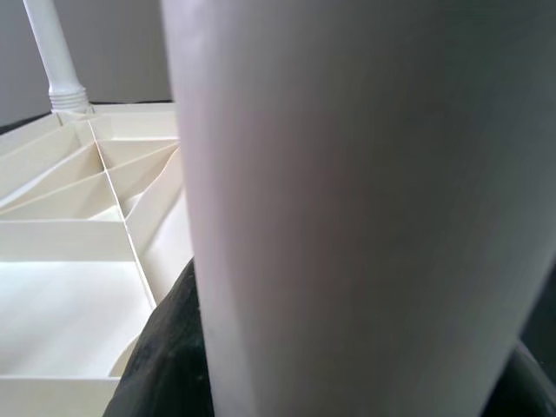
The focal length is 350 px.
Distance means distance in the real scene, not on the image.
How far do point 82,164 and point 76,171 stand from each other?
1.2cm

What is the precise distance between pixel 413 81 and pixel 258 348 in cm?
4.8

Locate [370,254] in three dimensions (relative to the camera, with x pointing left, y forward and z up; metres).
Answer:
(-0.013, 0.050, -0.007)

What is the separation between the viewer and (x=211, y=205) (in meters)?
0.055

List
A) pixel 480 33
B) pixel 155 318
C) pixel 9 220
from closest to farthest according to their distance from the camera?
1. pixel 480 33
2. pixel 155 318
3. pixel 9 220

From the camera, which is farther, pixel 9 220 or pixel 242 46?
pixel 9 220

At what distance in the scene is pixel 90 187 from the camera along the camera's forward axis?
0.264m

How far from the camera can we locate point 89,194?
261 mm

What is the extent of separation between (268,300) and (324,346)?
0.040ft

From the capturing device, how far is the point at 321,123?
46mm

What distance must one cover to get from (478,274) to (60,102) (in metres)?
0.516

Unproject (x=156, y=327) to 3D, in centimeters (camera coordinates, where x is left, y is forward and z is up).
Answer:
(2.2, 6.2, -2.2)

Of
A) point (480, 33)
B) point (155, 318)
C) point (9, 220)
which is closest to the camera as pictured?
point (480, 33)

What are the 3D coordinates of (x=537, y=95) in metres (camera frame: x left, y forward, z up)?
(-0.032, 0.043, 0.013)

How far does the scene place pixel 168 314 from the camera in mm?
65

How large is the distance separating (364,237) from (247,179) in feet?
0.061

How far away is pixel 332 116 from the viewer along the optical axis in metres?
0.045

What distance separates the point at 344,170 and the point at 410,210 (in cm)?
1.1

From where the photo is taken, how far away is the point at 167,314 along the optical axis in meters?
0.064

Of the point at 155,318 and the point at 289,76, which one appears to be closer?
the point at 289,76

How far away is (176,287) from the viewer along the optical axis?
71 mm

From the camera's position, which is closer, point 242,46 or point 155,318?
point 242,46

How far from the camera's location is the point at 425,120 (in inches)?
1.71
